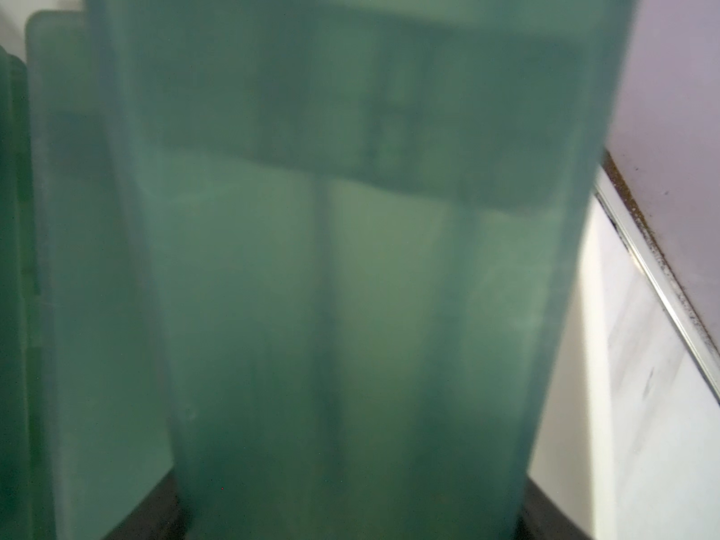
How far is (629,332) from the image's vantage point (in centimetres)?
18.2

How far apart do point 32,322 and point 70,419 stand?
0.034m

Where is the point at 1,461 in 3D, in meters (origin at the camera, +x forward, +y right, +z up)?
(0.092, -0.118, -0.059)

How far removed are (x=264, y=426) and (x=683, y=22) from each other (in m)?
0.242

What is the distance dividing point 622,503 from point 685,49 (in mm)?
220

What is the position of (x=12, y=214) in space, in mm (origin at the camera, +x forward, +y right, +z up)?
(94, -118, 18)

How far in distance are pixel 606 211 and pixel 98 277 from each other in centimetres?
25.7

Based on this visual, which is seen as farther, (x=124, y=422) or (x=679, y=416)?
(x=679, y=416)

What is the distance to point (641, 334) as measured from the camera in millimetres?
184

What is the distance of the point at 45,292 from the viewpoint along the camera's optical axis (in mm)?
91

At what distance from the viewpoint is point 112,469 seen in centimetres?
9.4

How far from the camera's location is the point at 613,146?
20.5 cm

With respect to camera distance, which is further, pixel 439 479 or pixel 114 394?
pixel 114 394

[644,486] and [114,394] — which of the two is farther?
[644,486]

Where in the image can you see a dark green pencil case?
(355, 304)

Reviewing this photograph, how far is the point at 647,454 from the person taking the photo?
18.2 centimetres

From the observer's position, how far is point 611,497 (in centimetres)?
17.6

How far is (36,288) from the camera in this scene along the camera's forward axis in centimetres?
9.6
